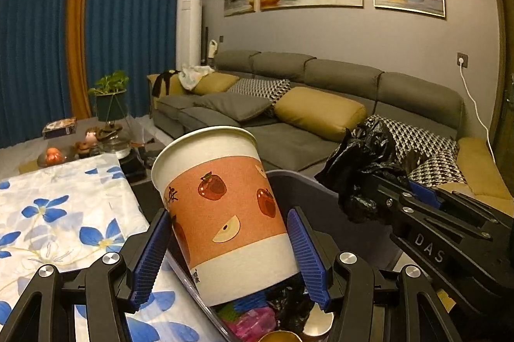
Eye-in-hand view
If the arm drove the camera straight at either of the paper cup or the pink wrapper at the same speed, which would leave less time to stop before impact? the paper cup
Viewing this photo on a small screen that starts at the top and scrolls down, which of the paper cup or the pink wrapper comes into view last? the pink wrapper
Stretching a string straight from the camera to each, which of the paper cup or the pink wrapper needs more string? the pink wrapper
